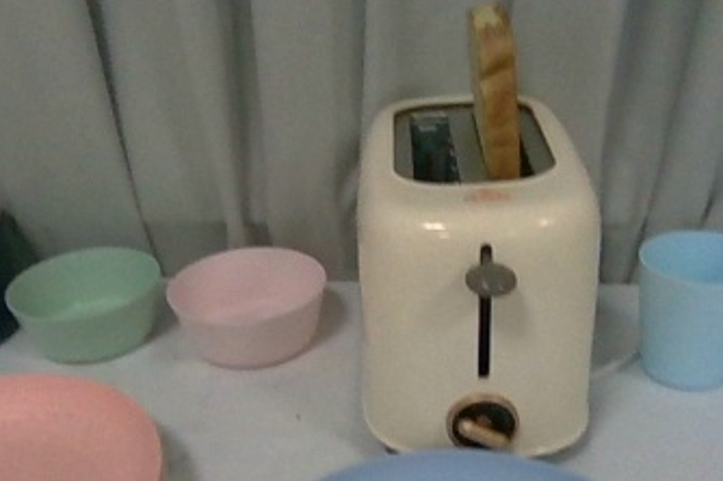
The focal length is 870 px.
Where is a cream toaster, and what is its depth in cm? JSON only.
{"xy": [477, 263], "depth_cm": 43.8}
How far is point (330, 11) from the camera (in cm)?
58.1
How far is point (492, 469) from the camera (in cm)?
47.6
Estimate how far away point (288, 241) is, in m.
0.70
